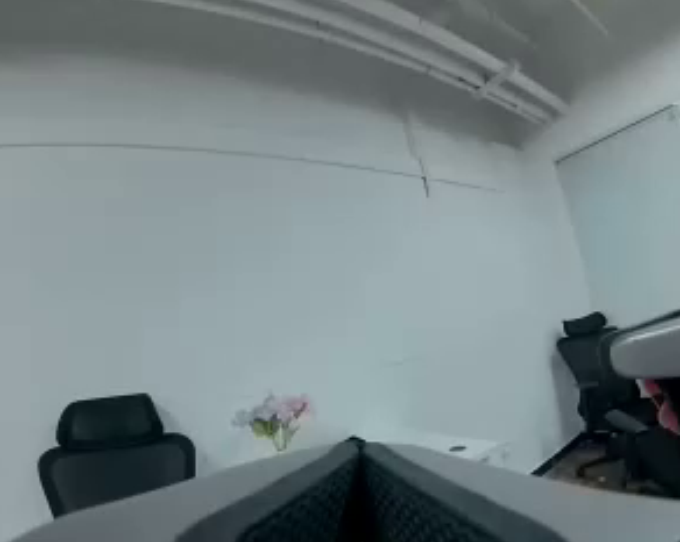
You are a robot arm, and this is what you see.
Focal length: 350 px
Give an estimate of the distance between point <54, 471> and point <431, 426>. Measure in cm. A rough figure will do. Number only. 163
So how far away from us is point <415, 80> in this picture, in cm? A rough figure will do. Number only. 236
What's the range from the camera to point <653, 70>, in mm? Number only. 1796
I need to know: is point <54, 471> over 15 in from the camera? yes
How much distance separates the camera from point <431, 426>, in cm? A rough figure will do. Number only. 169
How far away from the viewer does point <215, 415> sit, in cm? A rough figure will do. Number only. 126
